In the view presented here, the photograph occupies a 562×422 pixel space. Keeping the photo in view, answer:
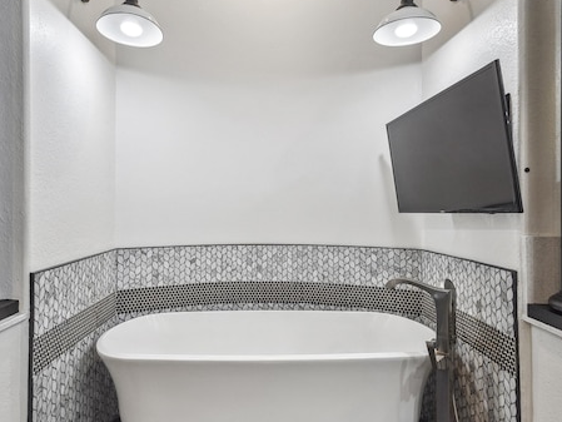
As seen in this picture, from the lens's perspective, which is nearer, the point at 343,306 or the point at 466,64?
the point at 466,64

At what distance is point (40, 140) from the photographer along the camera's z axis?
138 cm

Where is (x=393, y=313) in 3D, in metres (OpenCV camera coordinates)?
(0.68, 0.62, 2.17)

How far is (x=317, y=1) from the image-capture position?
228 cm

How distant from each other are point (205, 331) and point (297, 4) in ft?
7.00

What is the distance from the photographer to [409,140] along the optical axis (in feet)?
5.88

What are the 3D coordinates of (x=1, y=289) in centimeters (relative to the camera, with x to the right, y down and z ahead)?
(-108, 31, 129)

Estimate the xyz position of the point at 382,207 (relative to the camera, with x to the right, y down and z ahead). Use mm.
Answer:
(636, -24, 2255)

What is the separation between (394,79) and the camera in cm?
225

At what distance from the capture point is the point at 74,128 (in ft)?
5.41

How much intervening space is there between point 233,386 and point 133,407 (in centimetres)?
44

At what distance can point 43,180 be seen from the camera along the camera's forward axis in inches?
55.0

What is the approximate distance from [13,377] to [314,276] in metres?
1.58

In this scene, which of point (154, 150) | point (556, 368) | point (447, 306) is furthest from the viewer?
point (154, 150)

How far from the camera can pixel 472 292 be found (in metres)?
1.62

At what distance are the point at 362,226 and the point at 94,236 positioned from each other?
5.23ft

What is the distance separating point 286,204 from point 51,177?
51.7 inches

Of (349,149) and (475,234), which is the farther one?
(349,149)

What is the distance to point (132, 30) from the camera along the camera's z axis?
65.6 inches

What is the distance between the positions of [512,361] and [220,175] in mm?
1713

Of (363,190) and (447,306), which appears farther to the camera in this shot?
(363,190)

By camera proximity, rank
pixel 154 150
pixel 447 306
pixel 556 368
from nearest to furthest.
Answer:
pixel 556 368 → pixel 447 306 → pixel 154 150

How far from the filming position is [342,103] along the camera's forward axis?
7.44 ft
